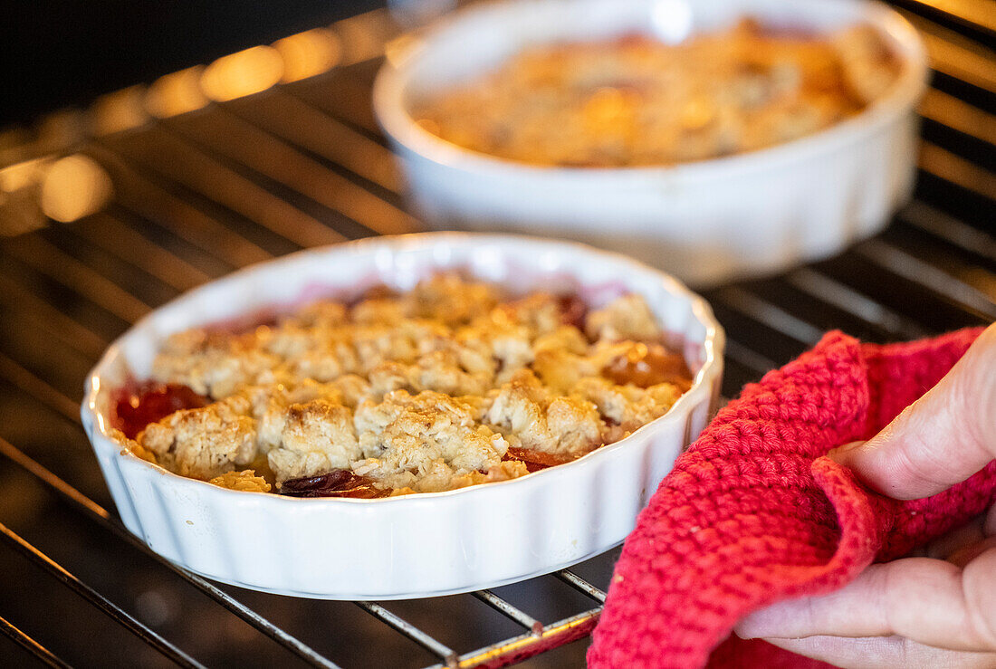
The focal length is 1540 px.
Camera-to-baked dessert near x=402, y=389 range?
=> 33.6 cm.
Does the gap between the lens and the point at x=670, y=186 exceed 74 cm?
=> No.
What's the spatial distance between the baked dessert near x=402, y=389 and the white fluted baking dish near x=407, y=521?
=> 4.6 cm.
